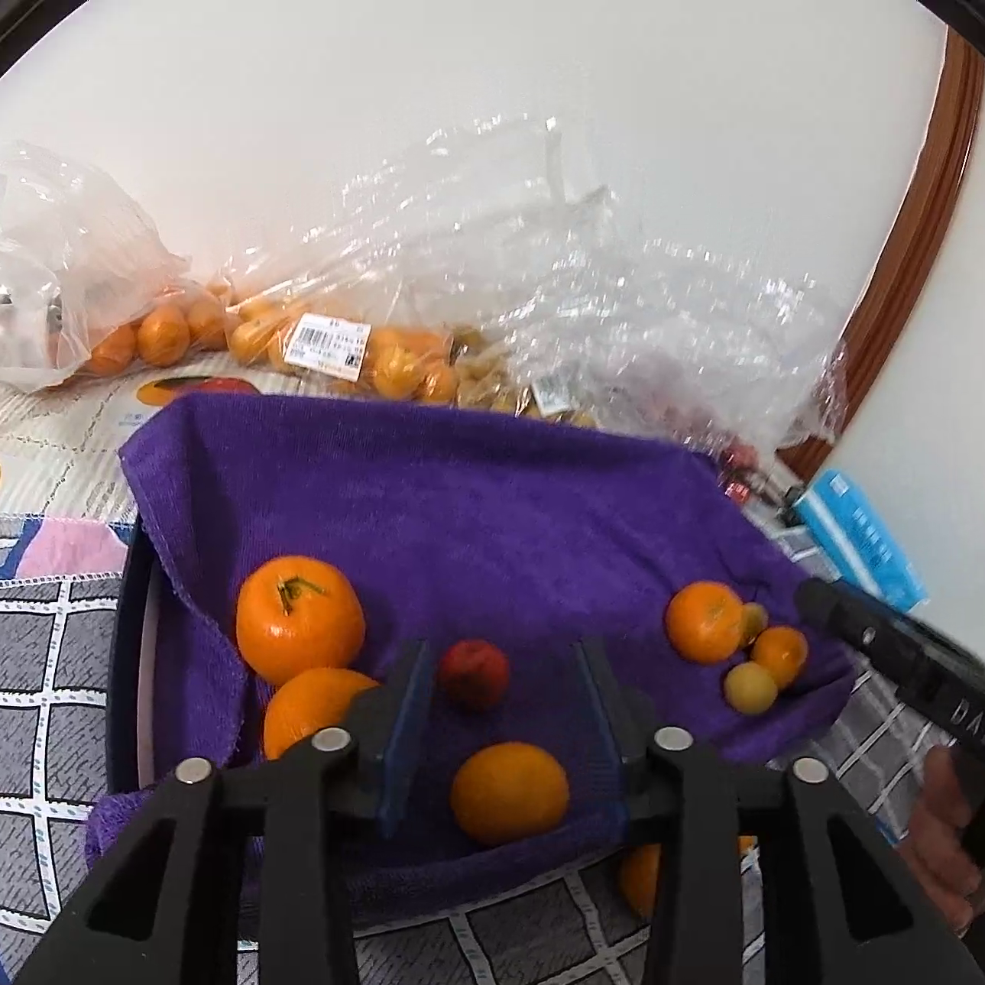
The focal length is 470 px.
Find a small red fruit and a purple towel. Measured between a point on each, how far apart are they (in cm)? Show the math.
Small red fruit: at (473, 675), depth ≈ 15.5 cm
Purple towel: at (477, 520), depth ≈ 23.6 cm
Difference in the image plane ≈ 5.5 cm
Depth difference = 23.6 - 15.5 = 8.1 cm
Distance = √(difference in the image plane² + depth difference²) = √(5.5² + 8.1²) = 9.8 cm
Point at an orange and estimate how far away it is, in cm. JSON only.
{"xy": [509, 791], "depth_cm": 11.4}
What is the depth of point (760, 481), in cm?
40.4
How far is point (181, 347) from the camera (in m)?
0.246
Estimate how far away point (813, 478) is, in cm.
60.6
